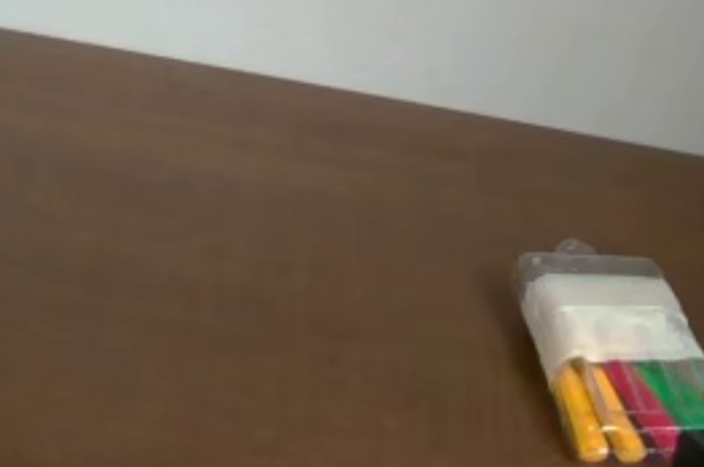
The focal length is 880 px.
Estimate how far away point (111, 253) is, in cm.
41.8
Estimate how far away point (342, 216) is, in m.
0.477
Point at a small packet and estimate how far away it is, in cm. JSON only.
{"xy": [635, 382], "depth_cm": 34.8}
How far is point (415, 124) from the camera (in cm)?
59.7
